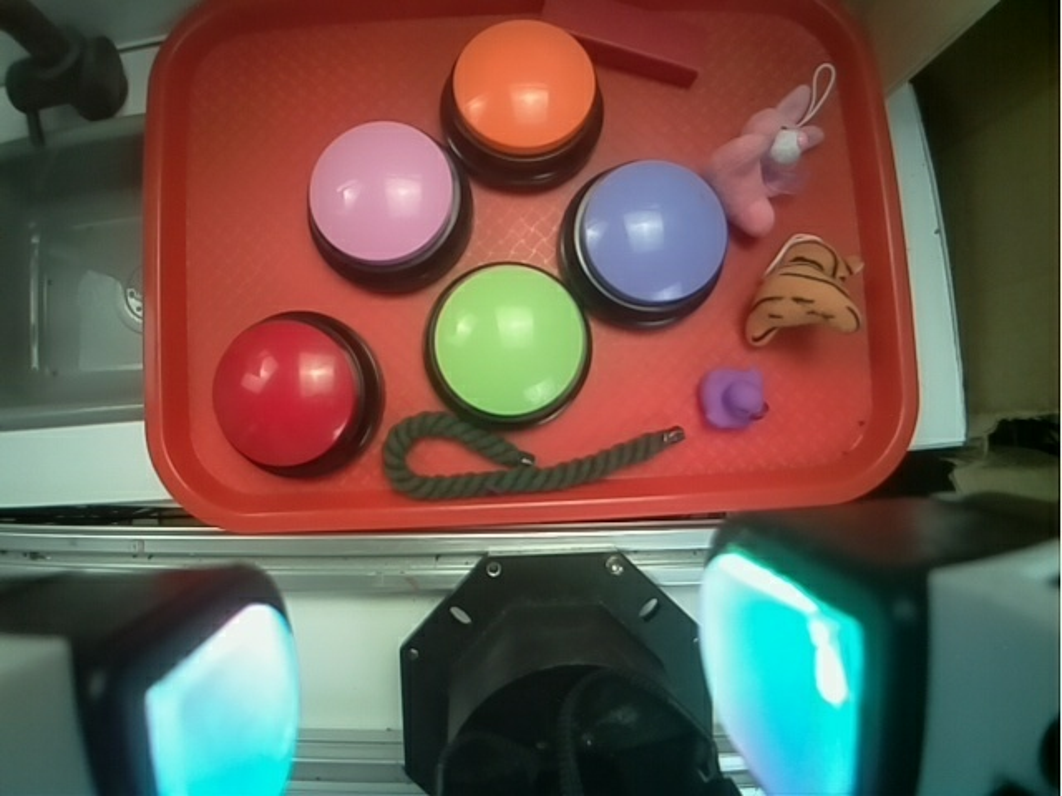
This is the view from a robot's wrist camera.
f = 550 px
From the pink plush near [755, 165], how far is the red tray near [183, 299]? Answer in a sentence. Answer: Between the pink plush near [755, 165] and the red tray near [183, 299], the distance is 0.308 meters.
What width must the gripper clear to close on the red button near [284, 388]? Answer in a sentence. Answer: To fit around the red button near [284, 388], the fingers should spread 0.072 meters.
What is the distance between the red button near [284, 388] and the orange button near [521, 85], measured point to point? Answer in a sentence. Answer: The estimated distance from the orange button near [521, 85] to the red button near [284, 388] is 0.188 meters.
distance from camera to the pink button near [382, 193]? Answer in a sentence. Answer: The pink button near [382, 193] lies at roughly 0.264 meters from the camera.
In the real world, how wide is the pink button near [382, 193]? Answer in a sentence. Answer: The estimated width of the pink button near [382, 193] is 0.074 meters.
